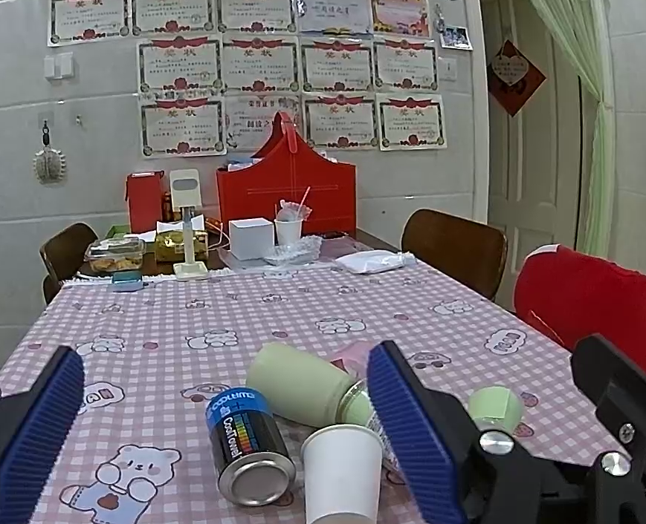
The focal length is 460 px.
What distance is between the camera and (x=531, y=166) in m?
2.371

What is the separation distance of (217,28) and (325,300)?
1017mm

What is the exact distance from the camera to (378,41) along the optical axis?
4.981ft

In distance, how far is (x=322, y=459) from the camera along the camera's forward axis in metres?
0.353

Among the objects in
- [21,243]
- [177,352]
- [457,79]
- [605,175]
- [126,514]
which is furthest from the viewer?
[605,175]

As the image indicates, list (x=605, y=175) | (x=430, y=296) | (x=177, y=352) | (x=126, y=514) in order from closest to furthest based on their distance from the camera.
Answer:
1. (x=126, y=514)
2. (x=177, y=352)
3. (x=430, y=296)
4. (x=605, y=175)

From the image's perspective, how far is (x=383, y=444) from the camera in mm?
392

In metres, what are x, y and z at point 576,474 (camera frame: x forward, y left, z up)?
(0.083, -0.059, -0.047)

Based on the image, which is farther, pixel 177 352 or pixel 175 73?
pixel 175 73

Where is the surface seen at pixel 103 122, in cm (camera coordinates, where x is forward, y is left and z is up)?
(130.9, 69.6, 45.4)

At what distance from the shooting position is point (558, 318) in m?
0.869

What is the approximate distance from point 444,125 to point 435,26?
1.274 ft

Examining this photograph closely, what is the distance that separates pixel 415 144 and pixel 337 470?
148.5cm

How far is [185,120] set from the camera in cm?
139.2

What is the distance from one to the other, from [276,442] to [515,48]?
8.398ft

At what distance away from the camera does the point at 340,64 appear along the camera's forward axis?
1499 millimetres

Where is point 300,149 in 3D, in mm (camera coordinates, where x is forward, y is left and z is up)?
(1315, 60, 327)

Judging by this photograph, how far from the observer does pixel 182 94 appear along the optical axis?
136.7 cm

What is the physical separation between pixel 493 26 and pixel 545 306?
205.0 cm

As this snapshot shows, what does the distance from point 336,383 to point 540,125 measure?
2330 mm

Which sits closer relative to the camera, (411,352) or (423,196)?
(411,352)

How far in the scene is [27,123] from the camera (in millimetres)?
1224

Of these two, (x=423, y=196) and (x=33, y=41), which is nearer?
(x=33, y=41)
